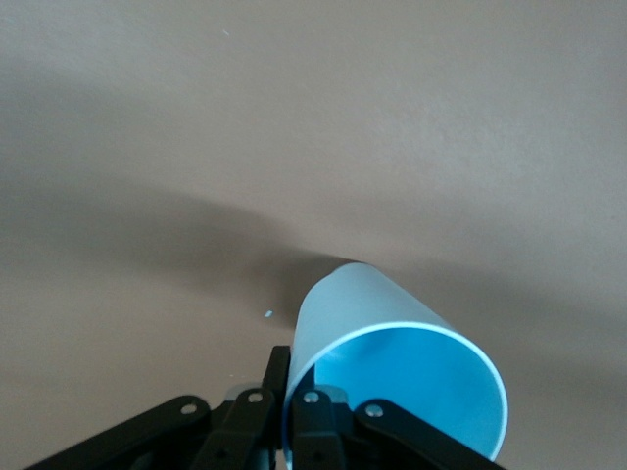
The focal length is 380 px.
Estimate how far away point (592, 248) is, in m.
0.36
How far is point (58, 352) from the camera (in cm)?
33.2
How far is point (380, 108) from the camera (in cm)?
29.9
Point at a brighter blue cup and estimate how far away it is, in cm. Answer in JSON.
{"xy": [398, 368], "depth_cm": 19.6}
